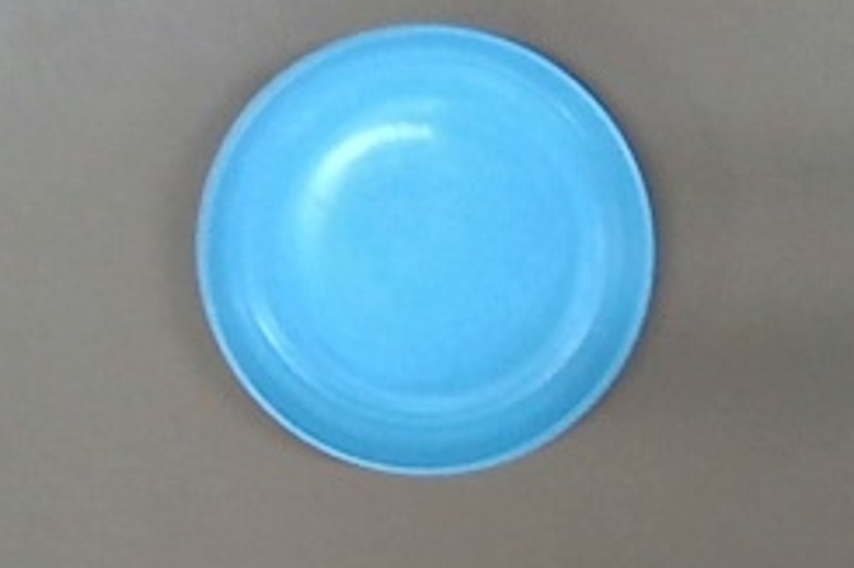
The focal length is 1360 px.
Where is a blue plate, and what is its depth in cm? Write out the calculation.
Pixel: (430, 249)
Edges: (196, 250), (657, 250)
Size in pixels = 657 − 196 = 461 px
Physical size ≈ 20.2 cm
Distance from the camera = focal length × physical size / size in pixels = 1360 × 20.2 / 461 = 59.6 cm
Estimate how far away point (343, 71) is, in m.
0.596
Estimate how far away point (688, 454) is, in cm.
63.1
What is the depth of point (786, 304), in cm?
62.2
